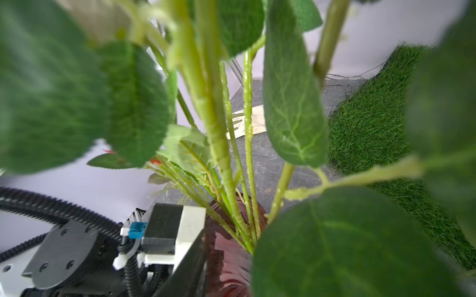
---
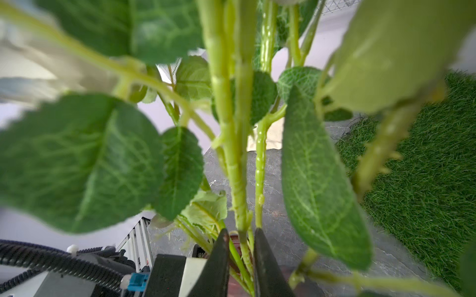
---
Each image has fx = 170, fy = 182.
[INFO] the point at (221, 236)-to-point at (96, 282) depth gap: 0.035 metres.
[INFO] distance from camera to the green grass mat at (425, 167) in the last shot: 0.273 metres.
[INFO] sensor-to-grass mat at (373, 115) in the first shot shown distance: 0.345 metres.
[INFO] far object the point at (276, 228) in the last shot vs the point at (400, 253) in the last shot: The point at (276, 228) in the last shot.
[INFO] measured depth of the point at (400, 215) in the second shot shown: 0.265 metres.
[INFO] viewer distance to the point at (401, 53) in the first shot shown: 0.361 metres.
